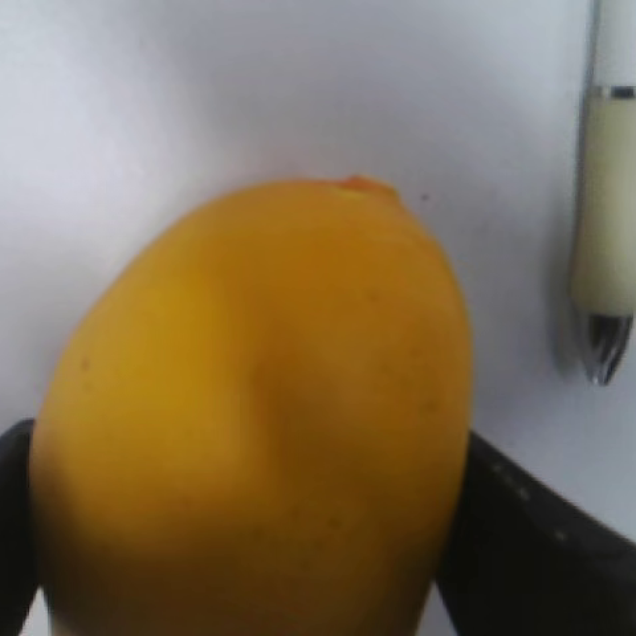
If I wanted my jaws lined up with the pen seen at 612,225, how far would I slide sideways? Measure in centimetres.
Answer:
6.4 cm right
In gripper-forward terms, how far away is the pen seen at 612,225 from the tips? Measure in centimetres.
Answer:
1.1 cm
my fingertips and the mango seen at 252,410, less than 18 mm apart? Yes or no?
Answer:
No
